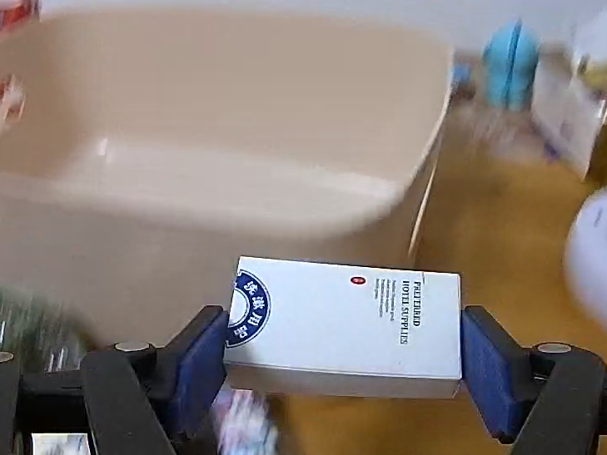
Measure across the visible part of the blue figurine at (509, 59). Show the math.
Real size: about 7.8 cm
Edges: (500, 109), (517, 21)
Size in pixels = sqrt((517 - 500)^2 + (109 - 21)^2) = 90 px
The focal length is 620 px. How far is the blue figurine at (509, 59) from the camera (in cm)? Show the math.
Distance from the camera = focal length * real size / size in pixels = 620 * 7.8 / 90 = 53.7 cm
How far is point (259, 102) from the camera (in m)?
0.417
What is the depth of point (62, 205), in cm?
22.2
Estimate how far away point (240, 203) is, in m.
0.408
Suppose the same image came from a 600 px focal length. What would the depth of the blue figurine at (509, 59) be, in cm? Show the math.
Distance from the camera = focal length * real size / size in pixels = 600 * 7.8 / 90 = 52.0 cm
